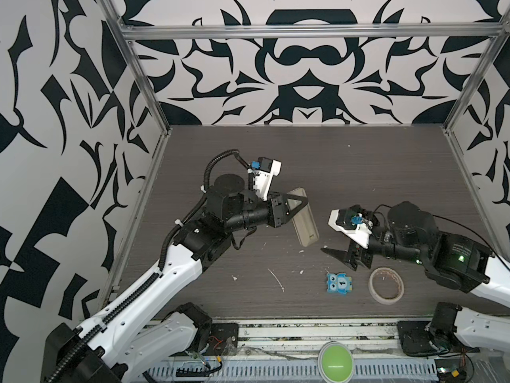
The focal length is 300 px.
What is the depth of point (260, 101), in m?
1.175
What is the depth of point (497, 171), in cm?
99.7
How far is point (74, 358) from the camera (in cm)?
38.0
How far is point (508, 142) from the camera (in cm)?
94.5
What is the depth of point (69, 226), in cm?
75.6
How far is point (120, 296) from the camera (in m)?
0.447
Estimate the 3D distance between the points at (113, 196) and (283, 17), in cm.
76.9
